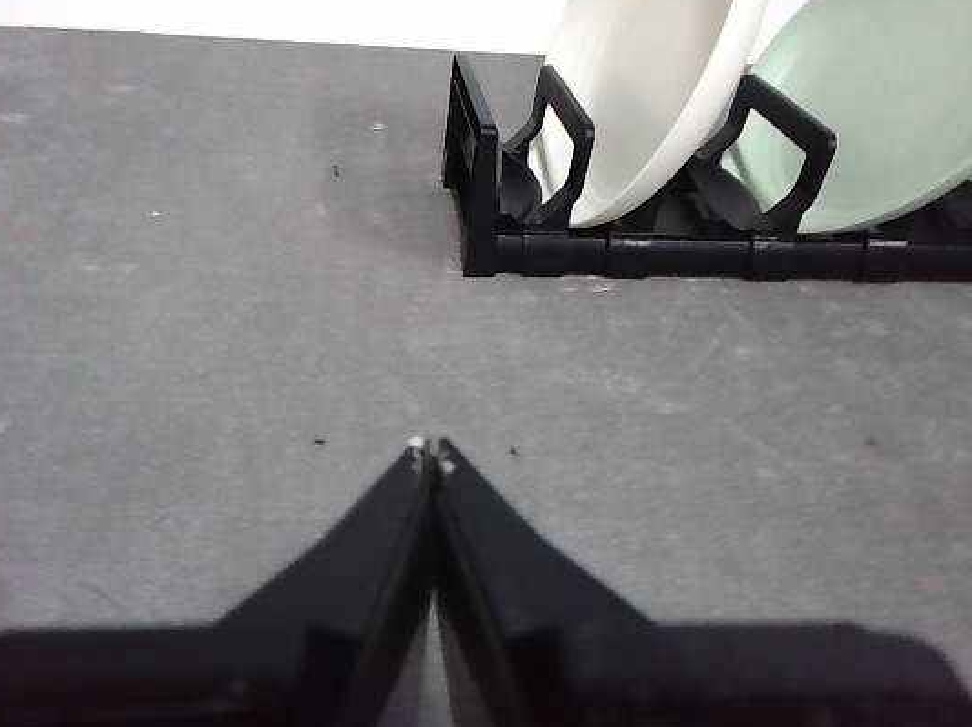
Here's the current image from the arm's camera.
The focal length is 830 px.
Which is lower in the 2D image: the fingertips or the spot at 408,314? the fingertips
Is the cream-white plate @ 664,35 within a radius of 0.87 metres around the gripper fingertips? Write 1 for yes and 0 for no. 1
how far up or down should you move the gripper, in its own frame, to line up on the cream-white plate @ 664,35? 0.050 metres up
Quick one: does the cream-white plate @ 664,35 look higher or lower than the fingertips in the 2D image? higher
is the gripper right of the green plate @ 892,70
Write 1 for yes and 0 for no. 0
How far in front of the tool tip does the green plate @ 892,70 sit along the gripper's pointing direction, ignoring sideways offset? 0.365 metres
